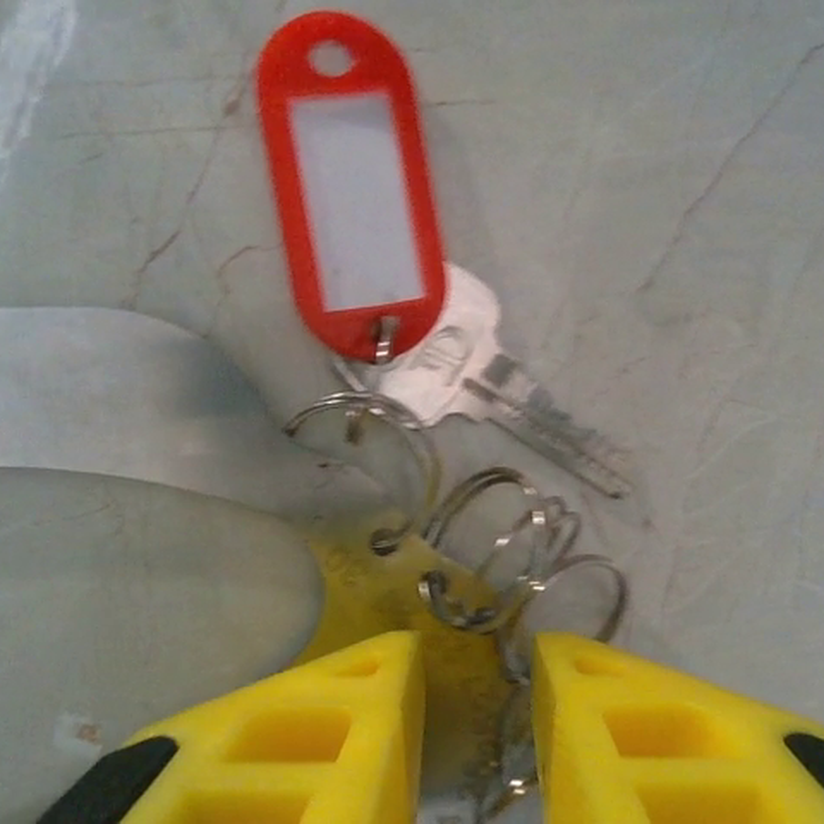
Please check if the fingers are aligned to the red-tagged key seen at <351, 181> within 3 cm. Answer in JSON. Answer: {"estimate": false}
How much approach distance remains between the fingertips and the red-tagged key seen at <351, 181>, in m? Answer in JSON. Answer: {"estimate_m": 0.034}
